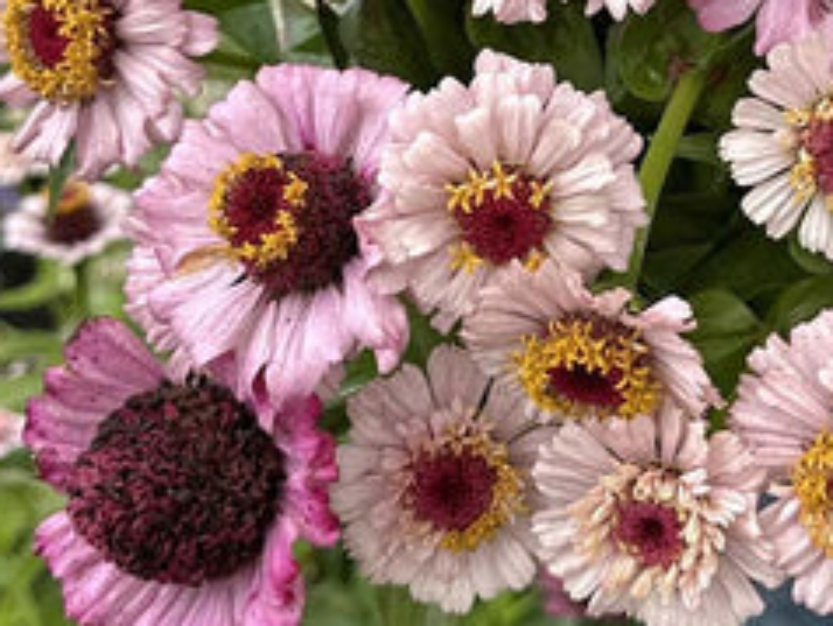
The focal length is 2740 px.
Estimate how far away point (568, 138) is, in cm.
53.0
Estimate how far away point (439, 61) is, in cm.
61.5
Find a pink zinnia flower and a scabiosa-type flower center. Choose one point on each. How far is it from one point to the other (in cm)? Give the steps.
Pink zinnia flower: pixel (176, 508), depth ≈ 54.6 cm
Scabiosa-type flower center: pixel (180, 484), depth ≈ 54.7 cm
Offset in the image plane ≈ 0.5 cm
Depth offset = 54.7 - 54.6 = 0.1 cm
Straight-line distance = √(offset in the image plane² + depth offset²) = √(0.5² + 0.1²) = 0.5 cm
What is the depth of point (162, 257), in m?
0.55
